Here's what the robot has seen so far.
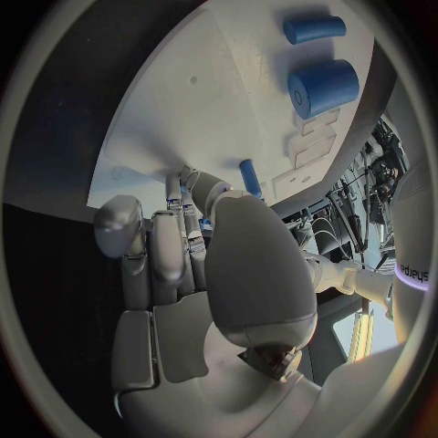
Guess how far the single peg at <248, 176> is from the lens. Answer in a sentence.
The single peg at <248, 176> has a depth from the camera of 13.0 cm.
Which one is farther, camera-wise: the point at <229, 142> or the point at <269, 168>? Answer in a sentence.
Between the point at <229, 142> and the point at <269, 168>, the greater distance from the camera belongs to the point at <269, 168>.
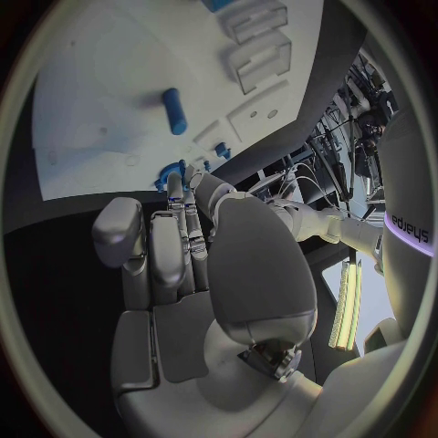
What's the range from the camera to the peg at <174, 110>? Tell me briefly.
The peg at <174, 110> sits 8.9 cm from the camera.
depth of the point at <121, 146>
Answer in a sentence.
From where the picture was taken, the point at <121, 146> is about 12.4 cm away.
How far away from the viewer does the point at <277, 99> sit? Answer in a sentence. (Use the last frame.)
The estimated depth of the point at <277, 99> from the camera is 16.1 cm.
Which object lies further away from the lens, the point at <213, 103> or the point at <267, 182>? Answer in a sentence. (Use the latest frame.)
Looking at the point at <213, 103> and the point at <267, 182>, the one further back is the point at <267, 182>.
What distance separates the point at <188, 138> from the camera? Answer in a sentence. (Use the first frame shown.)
Looking through the camera, the point at <188, 138> is about 10.2 cm away.
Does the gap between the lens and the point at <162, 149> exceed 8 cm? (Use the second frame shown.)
Yes.
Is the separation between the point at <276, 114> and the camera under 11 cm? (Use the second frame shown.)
No.
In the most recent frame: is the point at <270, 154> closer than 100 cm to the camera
Yes.
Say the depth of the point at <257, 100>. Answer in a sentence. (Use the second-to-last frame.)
The image puts the point at <257, 100> at a depth of 8.6 cm.
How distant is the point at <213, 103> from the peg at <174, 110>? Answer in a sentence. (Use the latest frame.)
The estimated distance from the point at <213, 103> to the peg at <174, 110> is 7.8 cm.
